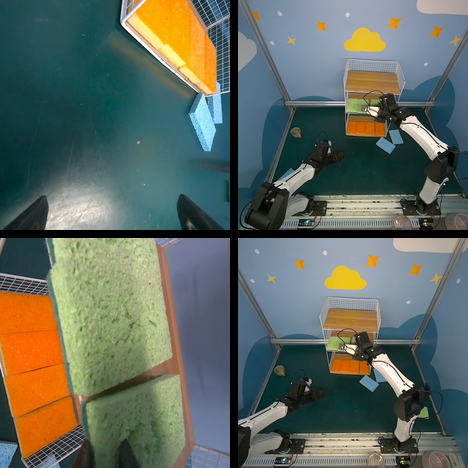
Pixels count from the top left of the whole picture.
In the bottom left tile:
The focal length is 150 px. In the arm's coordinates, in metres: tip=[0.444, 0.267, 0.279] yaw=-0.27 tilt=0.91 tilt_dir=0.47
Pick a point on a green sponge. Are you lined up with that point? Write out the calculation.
Green sponge: at (141, 422)
Spot straight below the gripper: (100, 446)
Error right in the picture ~ 0.027 m
Error up in the picture ~ 0.012 m
Picture right, in the arm's axes = (cos(yaw), sin(yaw)) = (cos(-0.27), sin(-0.27)) = (0.964, -0.267)
Picture up, in the arm's axes = (-sin(yaw), cos(yaw)) = (0.267, 0.964)
Move = error right * picture right + error up * picture up = 0.027 * (0.964, -0.267) + 0.012 * (0.267, 0.964) = (0.029, 0.004) m
New position = tip + move = (0.444, 0.267) + (0.029, 0.004) = (0.473, 0.271) m
Length of the move = sqrt(0.029**2 + 0.004**2) = 0.029 m
Lined up (within 0.02 m)? 0.029 >= 0.02, so no
